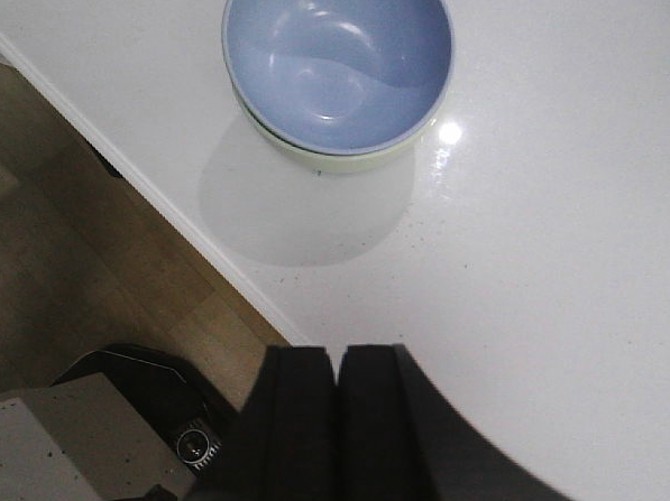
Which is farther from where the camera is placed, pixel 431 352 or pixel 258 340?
pixel 258 340

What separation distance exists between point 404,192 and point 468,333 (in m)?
0.101

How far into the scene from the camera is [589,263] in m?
0.356

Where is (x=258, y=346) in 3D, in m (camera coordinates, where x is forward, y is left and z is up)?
(1.118, 0.154, -0.195)

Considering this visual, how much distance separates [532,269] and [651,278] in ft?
0.241

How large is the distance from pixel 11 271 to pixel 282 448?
4.135 ft

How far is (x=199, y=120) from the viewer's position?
0.386m

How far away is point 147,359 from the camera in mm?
1055

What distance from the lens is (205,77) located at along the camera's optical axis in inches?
15.63

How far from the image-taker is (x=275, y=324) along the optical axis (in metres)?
0.341

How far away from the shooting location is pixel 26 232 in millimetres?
1180

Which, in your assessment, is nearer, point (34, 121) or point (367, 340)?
point (367, 340)

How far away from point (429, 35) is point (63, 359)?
102.6 centimetres

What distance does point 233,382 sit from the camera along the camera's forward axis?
3.602 feet

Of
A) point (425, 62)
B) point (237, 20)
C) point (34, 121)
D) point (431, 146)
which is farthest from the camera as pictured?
point (34, 121)

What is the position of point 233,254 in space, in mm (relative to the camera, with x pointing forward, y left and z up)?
(354, 65, -3)

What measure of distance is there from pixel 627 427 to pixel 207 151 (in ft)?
1.023

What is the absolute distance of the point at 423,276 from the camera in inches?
13.87

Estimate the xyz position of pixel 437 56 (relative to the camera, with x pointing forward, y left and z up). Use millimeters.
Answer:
(340, -63, 119)

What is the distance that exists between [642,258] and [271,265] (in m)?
0.237

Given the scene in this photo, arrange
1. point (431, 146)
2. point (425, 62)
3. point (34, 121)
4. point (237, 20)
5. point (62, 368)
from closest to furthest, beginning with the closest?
1. point (237, 20)
2. point (425, 62)
3. point (431, 146)
4. point (62, 368)
5. point (34, 121)

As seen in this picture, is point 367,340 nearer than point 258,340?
Yes

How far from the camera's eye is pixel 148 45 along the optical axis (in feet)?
1.328
